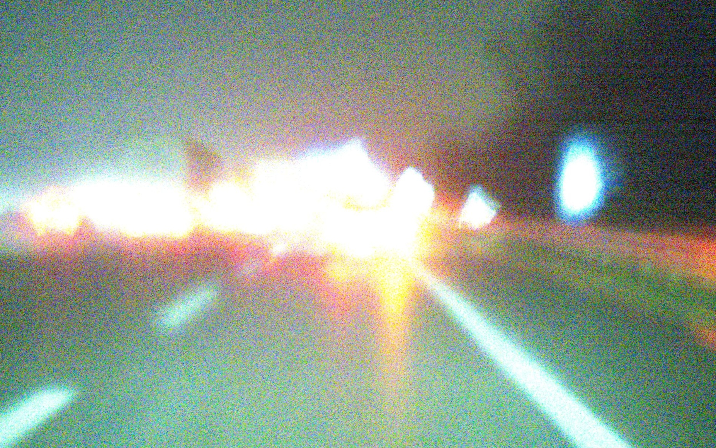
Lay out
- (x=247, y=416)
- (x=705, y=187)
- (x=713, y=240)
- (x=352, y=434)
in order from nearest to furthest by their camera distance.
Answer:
(x=352, y=434) → (x=247, y=416) → (x=713, y=240) → (x=705, y=187)

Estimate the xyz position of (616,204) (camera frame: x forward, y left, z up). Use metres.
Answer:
(37.38, -7.31, 0.55)

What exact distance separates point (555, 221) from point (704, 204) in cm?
416

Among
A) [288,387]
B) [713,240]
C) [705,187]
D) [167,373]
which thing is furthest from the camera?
[705,187]

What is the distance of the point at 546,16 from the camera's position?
37.4 meters

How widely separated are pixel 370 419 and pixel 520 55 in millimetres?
29393

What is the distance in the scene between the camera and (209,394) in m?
10.5

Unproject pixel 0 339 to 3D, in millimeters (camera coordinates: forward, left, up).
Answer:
(14337, 3872, -1236)

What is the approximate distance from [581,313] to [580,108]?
576 centimetres

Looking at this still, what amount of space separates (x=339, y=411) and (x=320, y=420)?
17.4 inches

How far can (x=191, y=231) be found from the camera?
53.2 m

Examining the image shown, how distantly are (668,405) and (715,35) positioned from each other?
28.5 m

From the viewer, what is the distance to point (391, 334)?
14.8 m

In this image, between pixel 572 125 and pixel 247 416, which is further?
pixel 572 125

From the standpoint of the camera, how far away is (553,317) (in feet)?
123

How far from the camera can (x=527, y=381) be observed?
11.5 m

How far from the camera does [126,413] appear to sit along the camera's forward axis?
371 inches

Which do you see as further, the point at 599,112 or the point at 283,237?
the point at 283,237

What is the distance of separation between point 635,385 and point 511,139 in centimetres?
2711

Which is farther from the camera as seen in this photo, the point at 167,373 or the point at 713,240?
the point at 713,240

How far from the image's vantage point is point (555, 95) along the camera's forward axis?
1476 inches

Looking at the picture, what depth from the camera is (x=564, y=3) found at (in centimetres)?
3727

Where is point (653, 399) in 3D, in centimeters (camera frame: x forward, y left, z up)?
(1050, -234, -138)
